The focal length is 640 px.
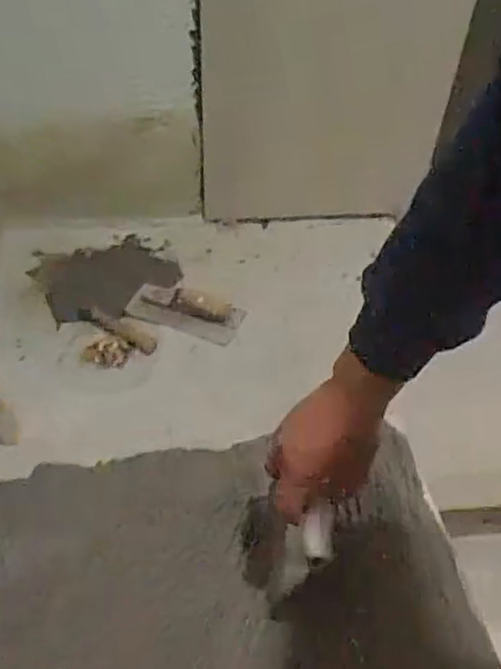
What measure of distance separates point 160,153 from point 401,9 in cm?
149.3

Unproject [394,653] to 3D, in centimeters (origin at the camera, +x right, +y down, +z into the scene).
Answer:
(14.8, 32.8, 65.2)

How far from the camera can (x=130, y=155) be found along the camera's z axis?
1699 millimetres

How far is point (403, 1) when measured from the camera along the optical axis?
1.235ft

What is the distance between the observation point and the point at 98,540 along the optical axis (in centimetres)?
67.9

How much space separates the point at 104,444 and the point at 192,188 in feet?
3.196

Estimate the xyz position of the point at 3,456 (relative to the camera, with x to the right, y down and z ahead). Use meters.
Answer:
(-0.506, 0.250, 1.289)

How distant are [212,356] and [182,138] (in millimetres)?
611

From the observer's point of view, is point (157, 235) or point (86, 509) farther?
point (157, 235)

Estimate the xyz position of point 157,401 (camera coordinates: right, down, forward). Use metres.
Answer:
(-0.222, 0.160, 1.505)

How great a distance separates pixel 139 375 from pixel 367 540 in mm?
894

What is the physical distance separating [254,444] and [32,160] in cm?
117.8

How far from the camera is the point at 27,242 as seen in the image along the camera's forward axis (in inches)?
69.48

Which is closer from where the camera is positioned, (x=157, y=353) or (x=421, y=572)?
(x=421, y=572)

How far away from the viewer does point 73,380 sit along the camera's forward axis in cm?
160.2

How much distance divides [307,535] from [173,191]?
1.604 metres

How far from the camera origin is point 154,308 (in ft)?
5.087

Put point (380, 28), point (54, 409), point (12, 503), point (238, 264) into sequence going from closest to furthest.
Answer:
1. point (380, 28)
2. point (12, 503)
3. point (54, 409)
4. point (238, 264)

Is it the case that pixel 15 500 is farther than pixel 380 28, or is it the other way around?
pixel 15 500

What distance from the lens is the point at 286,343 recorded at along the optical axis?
1540 mm

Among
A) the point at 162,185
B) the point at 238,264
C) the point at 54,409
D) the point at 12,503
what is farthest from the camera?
the point at 162,185

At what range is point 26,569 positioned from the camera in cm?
64.5

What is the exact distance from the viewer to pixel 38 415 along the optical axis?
1327 mm
